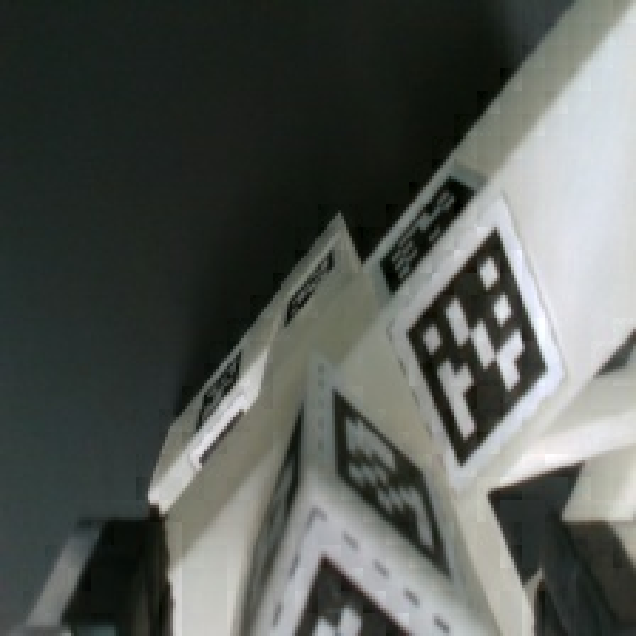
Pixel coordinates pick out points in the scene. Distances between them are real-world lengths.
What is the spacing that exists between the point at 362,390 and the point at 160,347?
12.8 cm

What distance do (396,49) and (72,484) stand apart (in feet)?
0.576

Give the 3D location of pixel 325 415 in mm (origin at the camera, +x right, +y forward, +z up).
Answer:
(0, 76, -10)

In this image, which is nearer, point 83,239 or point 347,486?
point 347,486

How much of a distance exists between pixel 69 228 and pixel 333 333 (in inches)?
5.34

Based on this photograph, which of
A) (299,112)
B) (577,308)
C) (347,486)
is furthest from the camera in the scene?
(299,112)

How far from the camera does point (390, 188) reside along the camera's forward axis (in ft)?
0.600

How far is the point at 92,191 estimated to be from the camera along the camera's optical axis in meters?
0.182

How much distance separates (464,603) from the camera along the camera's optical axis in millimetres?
65

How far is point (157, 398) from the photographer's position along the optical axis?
0.196 m

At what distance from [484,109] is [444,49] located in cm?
2.1

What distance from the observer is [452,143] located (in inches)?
7.10

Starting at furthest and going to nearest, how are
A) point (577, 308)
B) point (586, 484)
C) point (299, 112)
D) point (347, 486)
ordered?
point (299, 112) > point (586, 484) > point (577, 308) > point (347, 486)

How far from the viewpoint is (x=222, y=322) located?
0.191 meters

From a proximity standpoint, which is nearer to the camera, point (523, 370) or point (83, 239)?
point (523, 370)

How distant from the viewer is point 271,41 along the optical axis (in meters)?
0.174

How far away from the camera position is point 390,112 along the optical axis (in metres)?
0.178

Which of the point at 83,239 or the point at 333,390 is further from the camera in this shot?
the point at 83,239

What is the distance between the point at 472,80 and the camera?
0.580ft

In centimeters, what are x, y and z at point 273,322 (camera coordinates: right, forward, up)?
(-1.8, 16.7, -0.2)

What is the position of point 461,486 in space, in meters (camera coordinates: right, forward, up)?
(0.029, 0.094, -0.020)

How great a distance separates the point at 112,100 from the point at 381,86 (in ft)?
0.348

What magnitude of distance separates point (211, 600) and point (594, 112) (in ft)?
0.304
